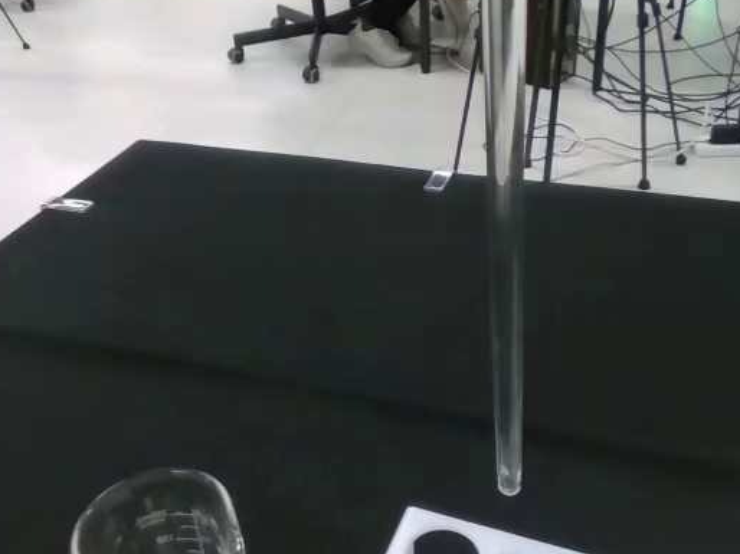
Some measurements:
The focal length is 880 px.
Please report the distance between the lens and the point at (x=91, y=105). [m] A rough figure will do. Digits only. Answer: 3.05
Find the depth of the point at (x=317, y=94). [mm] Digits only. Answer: 3033
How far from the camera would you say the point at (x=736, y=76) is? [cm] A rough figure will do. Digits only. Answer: 300
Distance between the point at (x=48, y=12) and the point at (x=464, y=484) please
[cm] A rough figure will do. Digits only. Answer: 402
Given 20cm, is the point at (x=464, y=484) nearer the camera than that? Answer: No.
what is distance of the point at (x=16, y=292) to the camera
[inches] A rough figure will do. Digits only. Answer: 28
